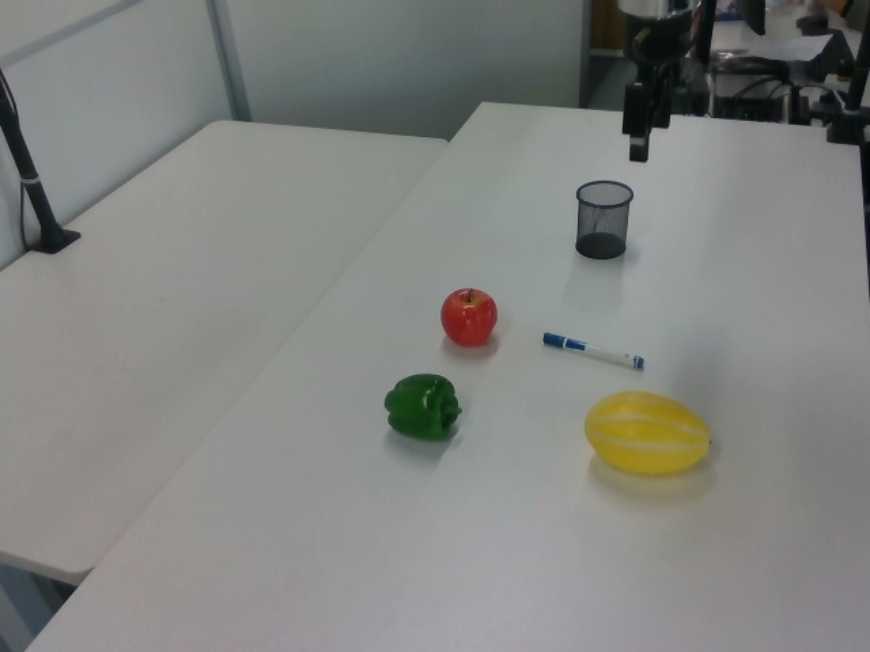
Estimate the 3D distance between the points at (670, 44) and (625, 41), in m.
0.053
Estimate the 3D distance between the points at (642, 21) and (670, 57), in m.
0.051
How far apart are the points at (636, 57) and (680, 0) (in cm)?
7.8
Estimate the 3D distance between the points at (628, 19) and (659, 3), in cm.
5.2
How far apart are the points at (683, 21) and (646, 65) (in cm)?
5.9
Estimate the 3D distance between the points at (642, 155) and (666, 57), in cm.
11.4
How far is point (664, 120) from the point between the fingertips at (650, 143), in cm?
4.5
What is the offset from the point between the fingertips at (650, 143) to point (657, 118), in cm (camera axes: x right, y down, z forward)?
1.5, -3.6, 2.3
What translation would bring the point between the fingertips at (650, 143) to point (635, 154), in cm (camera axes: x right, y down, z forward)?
-2.9, 2.2, -4.2
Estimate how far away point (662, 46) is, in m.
0.914
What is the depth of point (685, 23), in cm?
90.6
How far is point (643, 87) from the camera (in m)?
0.920
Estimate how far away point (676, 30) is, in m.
0.905
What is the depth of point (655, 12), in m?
0.887
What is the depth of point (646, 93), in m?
0.918
